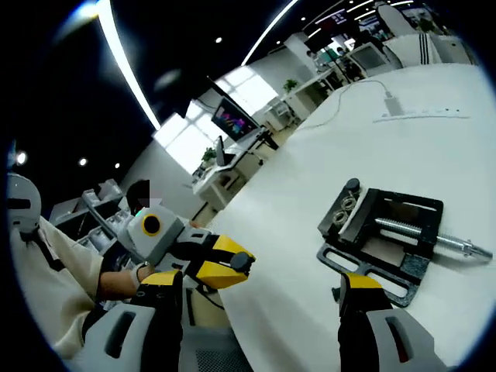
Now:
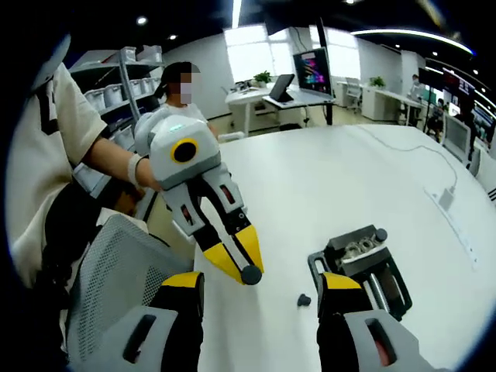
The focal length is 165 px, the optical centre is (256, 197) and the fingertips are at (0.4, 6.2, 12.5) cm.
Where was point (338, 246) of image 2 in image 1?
[327, 227]
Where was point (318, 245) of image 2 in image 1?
[320, 240]
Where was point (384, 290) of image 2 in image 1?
[403, 220]
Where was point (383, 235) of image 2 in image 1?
[353, 183]
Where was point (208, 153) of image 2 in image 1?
[170, 220]
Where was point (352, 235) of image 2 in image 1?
[333, 209]
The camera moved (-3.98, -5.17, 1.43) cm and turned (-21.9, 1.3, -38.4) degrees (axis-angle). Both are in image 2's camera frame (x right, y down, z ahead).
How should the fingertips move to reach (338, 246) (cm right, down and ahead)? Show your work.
In image 1: (327, 227)
Lens distortion: noticeable, but triangulation still works here
Without the rotation = (327, 227) rotated by (21.9, -1.3, 38.4) degrees = (308, 203)
Disparity in y = 203 − 246 = -43 px
Pixels from centre = 203 − 197 = 6 px
Depth = (focal length × move down − pixels from centre × move ahead) ÷ disparity = (165 × (-5.17) − 6 × 1.43) ÷ (-43) = (-853.05 − 8.58) ÷ (-43) = -861.63 ÷ (-43) = 20.0 cm
Right of the camera ≈ 11.2 cm
Down from the camera ≈ 6.7 cm
Offset = (right, down, depth) − fingertips = (11.2, 6.7, 20.0) − (0.4, 6.2, 12.5) = (10.8, 0.5, 7.5) cm
Is that point where the fingertips would close? no
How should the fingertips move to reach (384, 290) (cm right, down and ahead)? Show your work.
In image 1: (403, 220)
Lens distortion: too large to triangulate
Estimated depth ≈ 14.0 cm
Right of the camera ≈ 16.6 cm
Down from the camera ≈ 12.1 cm
Offset = (right, down, depth) − fingertips = (16.6, 12.1, 14.0) − (0.4, 6.2, 12.5) = (16.2, 5.9, 1.5) cm
Is that point where the fingertips would close? no
